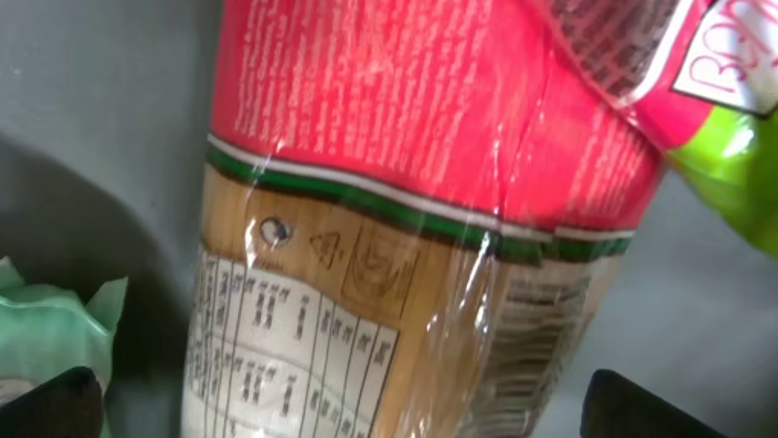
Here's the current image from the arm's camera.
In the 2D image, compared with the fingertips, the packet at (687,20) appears higher.
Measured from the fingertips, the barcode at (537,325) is 4 cm away.
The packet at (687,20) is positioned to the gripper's right.
